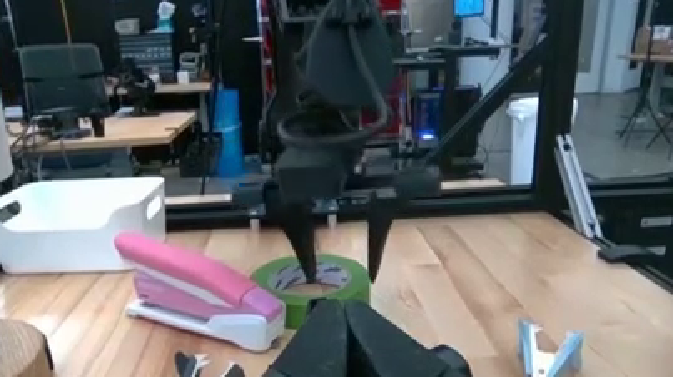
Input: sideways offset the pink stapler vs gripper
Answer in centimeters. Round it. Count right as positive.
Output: -9
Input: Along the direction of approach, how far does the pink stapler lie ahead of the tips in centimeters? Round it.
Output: 33
